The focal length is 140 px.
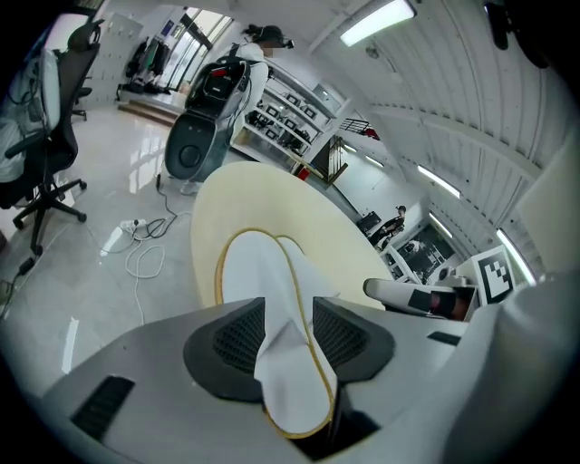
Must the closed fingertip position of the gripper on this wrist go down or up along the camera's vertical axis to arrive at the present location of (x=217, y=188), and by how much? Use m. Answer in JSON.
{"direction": "up", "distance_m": 0.157}

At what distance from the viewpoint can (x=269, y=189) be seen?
1.475 feet

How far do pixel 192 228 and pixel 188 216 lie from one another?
122.9 centimetres

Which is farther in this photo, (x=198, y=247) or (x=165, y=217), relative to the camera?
(x=165, y=217)

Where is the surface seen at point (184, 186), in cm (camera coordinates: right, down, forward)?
(-116.3, -49.1, 120.3)

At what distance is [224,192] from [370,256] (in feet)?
2.579

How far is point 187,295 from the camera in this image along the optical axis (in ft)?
2.424

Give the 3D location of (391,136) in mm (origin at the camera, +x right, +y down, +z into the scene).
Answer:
(2962, -2886, 3090)

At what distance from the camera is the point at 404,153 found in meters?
3.257

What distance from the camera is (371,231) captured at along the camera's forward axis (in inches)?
196.81

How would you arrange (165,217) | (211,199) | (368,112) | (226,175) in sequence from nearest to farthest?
1. (211,199)
2. (226,175)
3. (165,217)
4. (368,112)

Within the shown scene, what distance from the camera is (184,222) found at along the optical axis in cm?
103.6

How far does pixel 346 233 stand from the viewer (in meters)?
0.708

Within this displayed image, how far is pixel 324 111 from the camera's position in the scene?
2.445 m

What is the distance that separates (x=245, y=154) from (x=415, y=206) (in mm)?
5785

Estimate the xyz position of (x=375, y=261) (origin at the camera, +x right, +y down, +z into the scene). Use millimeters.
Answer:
(495, 178, 735)

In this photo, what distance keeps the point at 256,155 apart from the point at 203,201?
10.780 ft

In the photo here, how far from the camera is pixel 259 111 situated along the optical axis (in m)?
2.108

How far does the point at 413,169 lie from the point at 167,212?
5.700 metres

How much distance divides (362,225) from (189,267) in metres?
5.721

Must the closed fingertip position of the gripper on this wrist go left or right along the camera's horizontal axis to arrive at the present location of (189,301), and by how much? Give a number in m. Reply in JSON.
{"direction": "left", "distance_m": 0.699}

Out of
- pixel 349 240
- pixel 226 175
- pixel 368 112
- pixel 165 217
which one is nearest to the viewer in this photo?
pixel 226 175

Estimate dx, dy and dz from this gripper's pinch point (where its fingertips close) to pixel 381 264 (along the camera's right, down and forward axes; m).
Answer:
(0.558, 0.155, 0.667)

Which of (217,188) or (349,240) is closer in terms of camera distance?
(217,188)

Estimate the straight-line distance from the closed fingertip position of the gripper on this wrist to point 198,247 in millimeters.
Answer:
172

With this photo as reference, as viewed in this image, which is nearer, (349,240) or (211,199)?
(211,199)

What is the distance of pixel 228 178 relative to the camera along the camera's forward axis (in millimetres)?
341
